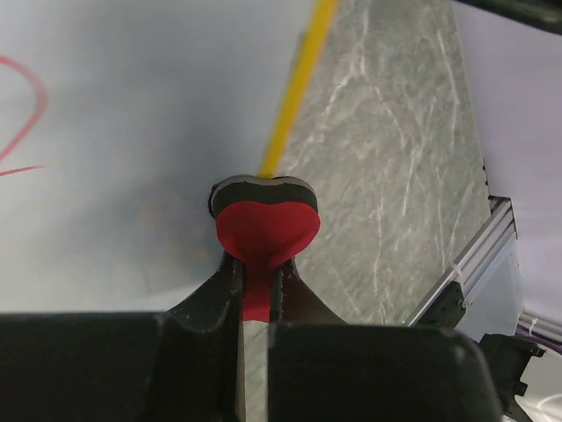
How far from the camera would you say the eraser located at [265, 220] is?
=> 117 millimetres.
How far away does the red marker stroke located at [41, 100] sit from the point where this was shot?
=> 207 millimetres.
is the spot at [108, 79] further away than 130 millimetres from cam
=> Yes.
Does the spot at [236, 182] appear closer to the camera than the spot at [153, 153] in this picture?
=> Yes.
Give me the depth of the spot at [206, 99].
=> 265 millimetres.
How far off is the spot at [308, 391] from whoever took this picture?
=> 31 millimetres.
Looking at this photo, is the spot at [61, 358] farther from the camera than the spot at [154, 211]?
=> No.
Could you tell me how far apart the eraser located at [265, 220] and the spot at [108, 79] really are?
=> 178 millimetres.
